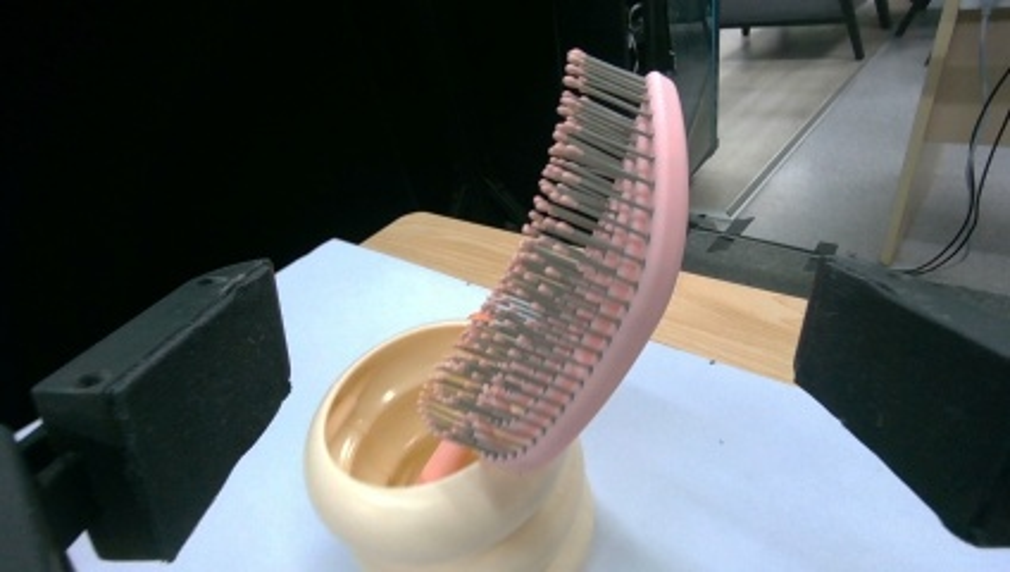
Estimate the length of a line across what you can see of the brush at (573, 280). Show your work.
Actual span: about 10.9 cm
Edges: (496, 463), (661, 75)
Span in pixels = sqrt((661 - 496)^2 + (463 - 75)^2) = 422 px
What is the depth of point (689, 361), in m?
0.31
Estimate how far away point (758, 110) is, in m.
2.39
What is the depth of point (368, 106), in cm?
124.1
